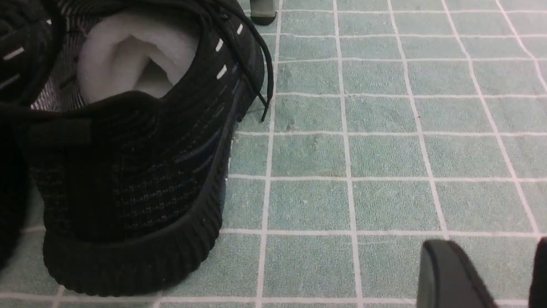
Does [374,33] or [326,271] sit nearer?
[326,271]

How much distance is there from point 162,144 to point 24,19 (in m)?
0.152

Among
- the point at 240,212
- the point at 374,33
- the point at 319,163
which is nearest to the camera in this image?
the point at 240,212

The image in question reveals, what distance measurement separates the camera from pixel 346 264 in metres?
0.252

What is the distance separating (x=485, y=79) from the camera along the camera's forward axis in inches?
14.18

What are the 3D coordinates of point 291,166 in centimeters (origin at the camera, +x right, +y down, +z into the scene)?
(1.1, 0.8, 30.5)

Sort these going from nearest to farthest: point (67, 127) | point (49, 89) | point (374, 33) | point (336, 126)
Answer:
point (67, 127) < point (49, 89) < point (336, 126) < point (374, 33)

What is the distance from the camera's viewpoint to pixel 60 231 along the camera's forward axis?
0.736 ft

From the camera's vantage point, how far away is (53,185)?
21.3 cm

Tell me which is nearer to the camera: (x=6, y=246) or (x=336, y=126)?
(x=6, y=246)

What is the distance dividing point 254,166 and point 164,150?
0.093 meters

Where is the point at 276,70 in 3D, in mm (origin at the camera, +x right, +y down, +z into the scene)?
(2, -62, 378)

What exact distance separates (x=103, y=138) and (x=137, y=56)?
0.107 meters

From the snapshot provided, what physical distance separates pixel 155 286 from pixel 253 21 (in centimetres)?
26.0

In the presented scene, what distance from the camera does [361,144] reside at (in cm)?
31.6

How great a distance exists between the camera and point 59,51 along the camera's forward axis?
26.1 cm

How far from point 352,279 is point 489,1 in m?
0.318

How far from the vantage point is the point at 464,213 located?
0.896 ft

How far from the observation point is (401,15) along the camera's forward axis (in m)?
0.431

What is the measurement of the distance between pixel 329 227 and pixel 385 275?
4.0cm

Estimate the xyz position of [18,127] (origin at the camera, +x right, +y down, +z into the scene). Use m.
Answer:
(-0.094, -0.010, 0.192)

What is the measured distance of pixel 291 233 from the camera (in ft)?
0.880

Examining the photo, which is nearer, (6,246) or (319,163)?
(6,246)
